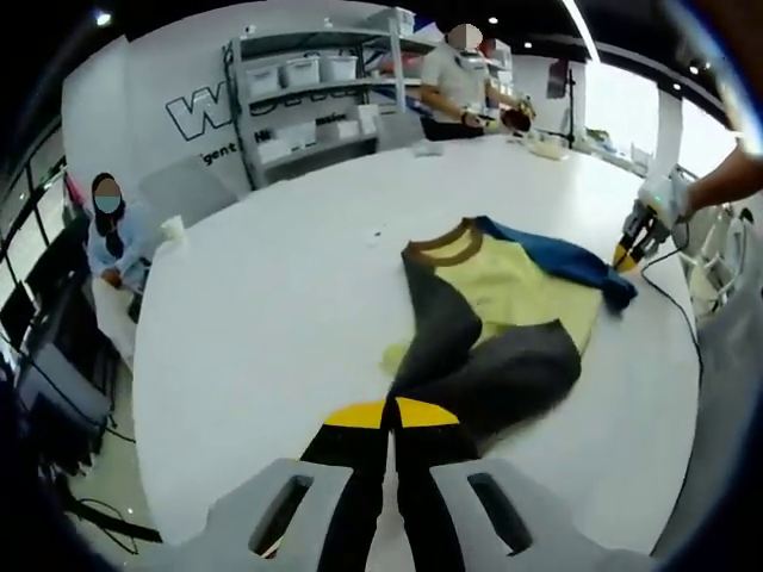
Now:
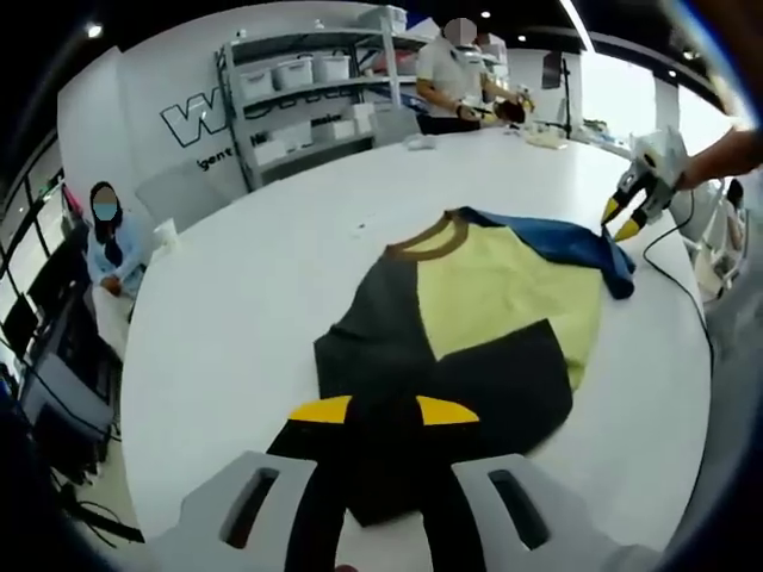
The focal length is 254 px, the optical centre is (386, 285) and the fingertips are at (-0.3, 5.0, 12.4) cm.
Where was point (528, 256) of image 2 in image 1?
[536, 271]
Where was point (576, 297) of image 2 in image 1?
[577, 312]
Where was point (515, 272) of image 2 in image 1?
[524, 285]
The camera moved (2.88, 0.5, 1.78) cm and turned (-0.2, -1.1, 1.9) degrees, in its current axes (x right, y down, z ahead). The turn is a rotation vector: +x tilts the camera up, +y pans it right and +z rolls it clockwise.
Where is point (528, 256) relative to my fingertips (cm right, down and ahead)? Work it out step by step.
Same point in image 1: (536, 271)
Lens distortion: too large to triangulate
Estimated depth ~ 28.3 cm
Right of the camera ~ 18.0 cm
Down from the camera ~ -3.6 cm
Offset = (right, down, depth) - fingertips = (18.0, -3.6, 28.3) - (-0.3, 5.0, 12.4) = (18.3, -8.6, 15.9) cm
Between the fingers? no
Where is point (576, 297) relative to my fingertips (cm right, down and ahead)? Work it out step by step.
Same point in image 1: (577, 312)
Lens distortion: too large to triangulate
Estimated depth ~ 22.1 cm
Right of the camera ~ 20.9 cm
Down from the camera ~ 1.3 cm
Offset = (right, down, depth) - fingertips = (20.9, 1.3, 22.1) - (-0.3, 5.0, 12.4) = (21.2, -3.7, 9.7) cm
Between the fingers? no
